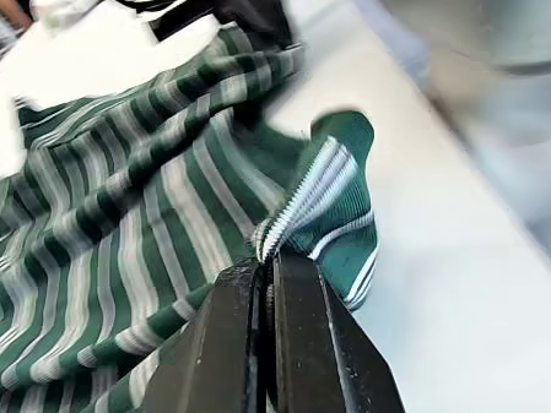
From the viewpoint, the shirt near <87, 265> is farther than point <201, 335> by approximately 15 centimetres.
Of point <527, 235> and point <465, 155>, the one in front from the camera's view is point <527, 235>.
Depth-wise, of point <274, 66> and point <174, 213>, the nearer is point <174, 213>.
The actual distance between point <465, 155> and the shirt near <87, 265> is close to 20 centimetres.
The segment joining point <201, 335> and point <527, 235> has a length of 12 centimetres.
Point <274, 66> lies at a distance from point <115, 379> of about 21 centimetres.
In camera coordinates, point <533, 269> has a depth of 12 centimetres.
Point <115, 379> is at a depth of 14 centimetres.
